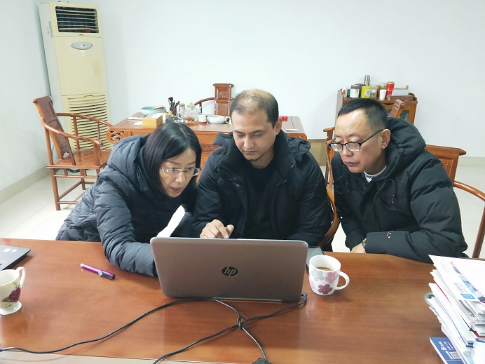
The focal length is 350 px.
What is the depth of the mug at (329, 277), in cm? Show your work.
Edges: (308, 278), (349, 278)
Actual span ~ 11.0 cm
Apparent span = 349 - 308 = 41 px
Distance from the camera = focal length * actual span / apparent span = 350 * 11.0 / 41 = 93.9 cm
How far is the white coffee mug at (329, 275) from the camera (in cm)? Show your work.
Edges: (308, 278), (349, 278)
Actual span ~ 11.1 cm
Apparent span = 349 - 308 = 41 px
Distance from the camera = focal length * actual span / apparent span = 350 * 11.1 / 41 = 94.8 cm
